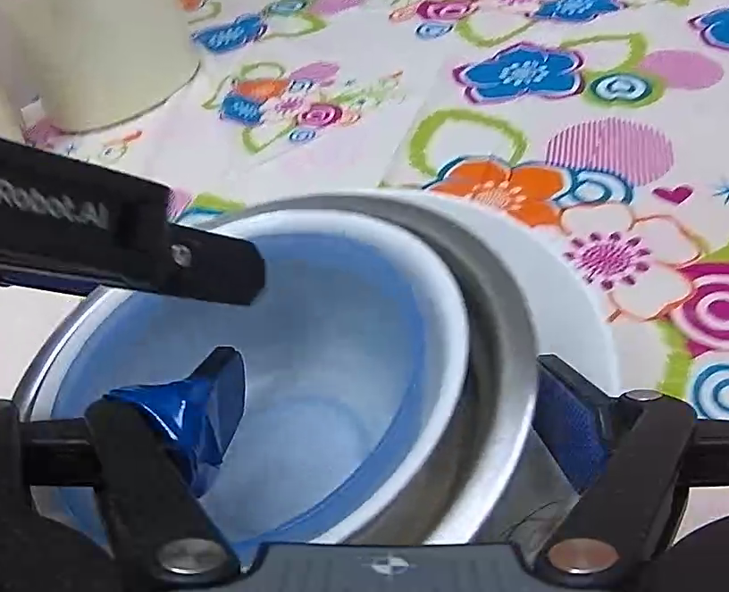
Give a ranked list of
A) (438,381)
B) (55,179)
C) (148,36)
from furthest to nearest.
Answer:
(148,36) → (438,381) → (55,179)

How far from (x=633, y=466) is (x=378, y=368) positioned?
0.096 meters

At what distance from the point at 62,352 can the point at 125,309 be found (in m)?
0.021

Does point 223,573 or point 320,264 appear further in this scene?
point 320,264

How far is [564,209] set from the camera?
0.922 ft

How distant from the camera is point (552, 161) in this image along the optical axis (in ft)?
1.010

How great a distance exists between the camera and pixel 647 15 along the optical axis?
0.405 metres

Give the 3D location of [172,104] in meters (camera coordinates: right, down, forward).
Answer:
(-0.139, -0.134, 0.451)

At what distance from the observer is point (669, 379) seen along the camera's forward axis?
0.673 feet

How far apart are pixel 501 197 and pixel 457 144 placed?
54 millimetres

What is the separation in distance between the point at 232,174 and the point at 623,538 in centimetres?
32.7

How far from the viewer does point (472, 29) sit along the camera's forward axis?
1.442 feet

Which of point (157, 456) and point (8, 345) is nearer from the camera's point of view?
point (157, 456)

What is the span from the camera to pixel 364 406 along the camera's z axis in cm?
17.3

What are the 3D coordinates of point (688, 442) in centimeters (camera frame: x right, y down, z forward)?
(4.4, 2.1, 8.3)

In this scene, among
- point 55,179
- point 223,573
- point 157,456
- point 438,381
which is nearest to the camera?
point 223,573

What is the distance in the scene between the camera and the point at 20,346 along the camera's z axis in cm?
28.9

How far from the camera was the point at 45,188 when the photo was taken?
11.0 centimetres

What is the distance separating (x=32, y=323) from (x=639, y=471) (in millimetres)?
297

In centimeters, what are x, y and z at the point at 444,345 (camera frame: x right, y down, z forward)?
(1.7, 1.1, 14.1)

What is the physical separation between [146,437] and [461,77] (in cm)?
35.2

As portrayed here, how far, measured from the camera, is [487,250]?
5.96 inches

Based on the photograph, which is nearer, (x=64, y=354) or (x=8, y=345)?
(x=64, y=354)
